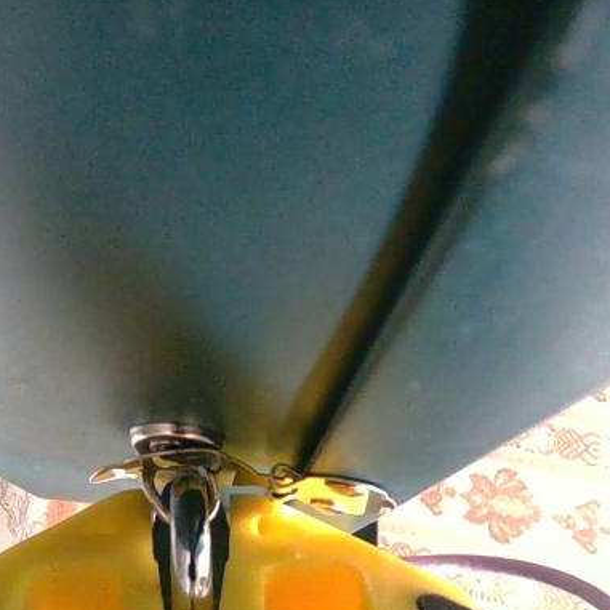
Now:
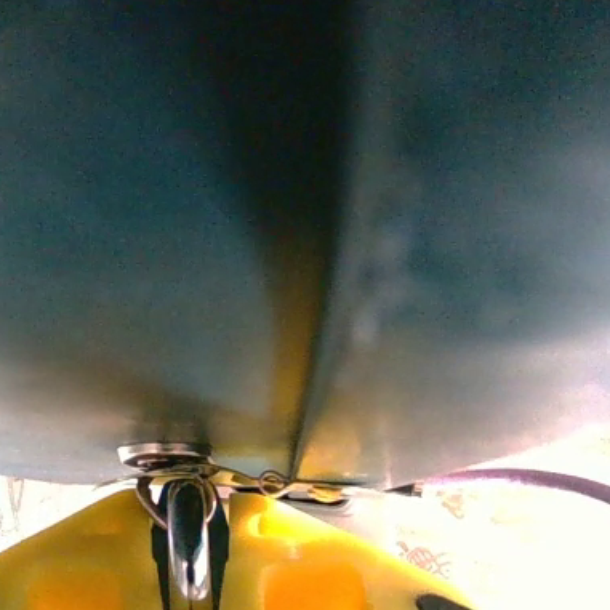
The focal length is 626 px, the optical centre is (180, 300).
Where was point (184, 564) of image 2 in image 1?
moved
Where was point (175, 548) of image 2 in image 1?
moved
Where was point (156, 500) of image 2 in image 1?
moved
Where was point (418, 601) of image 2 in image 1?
on the gripper
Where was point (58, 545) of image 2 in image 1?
on the gripper
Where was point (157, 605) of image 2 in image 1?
on the gripper
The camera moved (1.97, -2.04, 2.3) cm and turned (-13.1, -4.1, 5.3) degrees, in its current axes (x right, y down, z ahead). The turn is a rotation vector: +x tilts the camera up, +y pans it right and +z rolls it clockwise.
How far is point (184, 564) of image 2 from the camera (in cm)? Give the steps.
Same point in image 1: it moved, so can't triangulate
Depth by eye: about 7.3 cm
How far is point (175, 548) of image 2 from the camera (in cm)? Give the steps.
Same point in image 1: it moved, so can't triangulate
Depth by eye: about 7.4 cm
